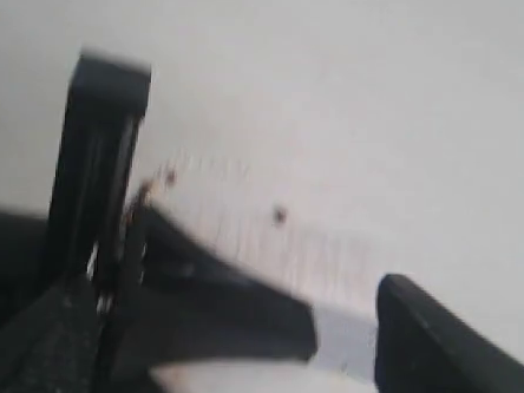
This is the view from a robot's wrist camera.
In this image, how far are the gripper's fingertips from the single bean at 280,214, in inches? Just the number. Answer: 11.2
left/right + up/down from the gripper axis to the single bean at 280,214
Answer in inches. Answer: 1.3 to the right, then 4.1 down
